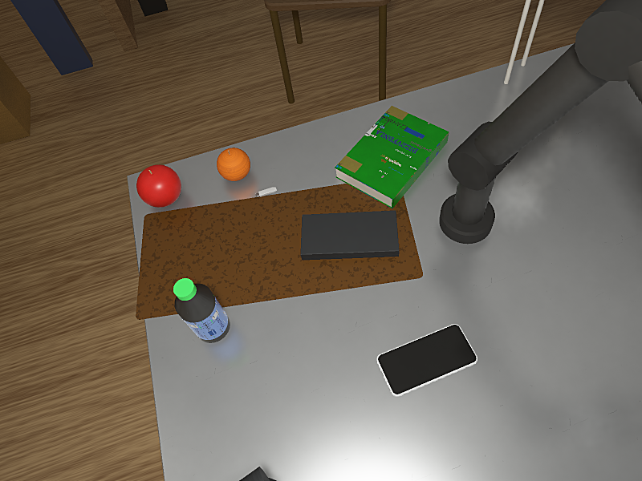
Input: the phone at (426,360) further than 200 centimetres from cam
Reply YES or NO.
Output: NO
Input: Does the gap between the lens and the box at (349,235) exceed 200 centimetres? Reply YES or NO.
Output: NO
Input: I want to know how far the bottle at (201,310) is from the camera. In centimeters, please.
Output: around 74.9 centimetres
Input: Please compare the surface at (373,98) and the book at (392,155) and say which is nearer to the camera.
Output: the book at (392,155)
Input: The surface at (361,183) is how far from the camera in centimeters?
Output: around 95.1 centimetres
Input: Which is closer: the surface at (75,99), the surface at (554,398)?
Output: the surface at (554,398)
